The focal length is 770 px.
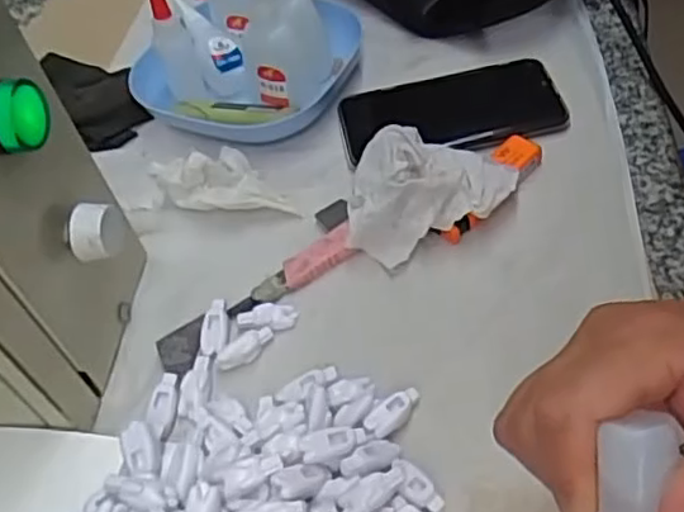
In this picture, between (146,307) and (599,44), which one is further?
(599,44)

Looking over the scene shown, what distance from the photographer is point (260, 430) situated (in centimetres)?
35.1

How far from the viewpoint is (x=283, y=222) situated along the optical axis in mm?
451

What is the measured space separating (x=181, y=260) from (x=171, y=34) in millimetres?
151

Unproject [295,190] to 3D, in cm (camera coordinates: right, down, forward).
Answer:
(-2.6, -3.9, 45.8)

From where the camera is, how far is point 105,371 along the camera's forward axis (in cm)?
40.2

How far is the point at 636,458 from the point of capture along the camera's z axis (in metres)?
0.197

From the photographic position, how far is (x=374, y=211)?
1.329ft

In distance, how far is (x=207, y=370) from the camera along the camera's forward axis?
39.2 centimetres

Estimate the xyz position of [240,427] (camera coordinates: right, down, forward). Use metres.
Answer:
(-0.044, 0.076, 0.366)

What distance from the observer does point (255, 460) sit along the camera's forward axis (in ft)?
1.087

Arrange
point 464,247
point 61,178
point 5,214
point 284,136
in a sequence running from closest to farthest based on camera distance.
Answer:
1. point 5,214
2. point 61,178
3. point 464,247
4. point 284,136

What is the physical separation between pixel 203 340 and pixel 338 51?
0.229m

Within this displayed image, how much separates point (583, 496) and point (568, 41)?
0.375 meters

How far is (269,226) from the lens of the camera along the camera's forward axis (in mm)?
452

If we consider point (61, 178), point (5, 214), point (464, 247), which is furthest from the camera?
point (464, 247)

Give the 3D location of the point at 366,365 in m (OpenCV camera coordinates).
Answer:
(0.013, 0.052, 0.378)

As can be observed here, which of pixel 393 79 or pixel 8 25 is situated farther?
pixel 393 79

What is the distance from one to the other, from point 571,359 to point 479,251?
7.55 inches

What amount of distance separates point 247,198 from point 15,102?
0.156 metres

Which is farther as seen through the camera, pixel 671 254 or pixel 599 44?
pixel 599 44

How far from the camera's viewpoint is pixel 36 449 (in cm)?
37.4

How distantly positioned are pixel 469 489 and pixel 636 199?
188mm
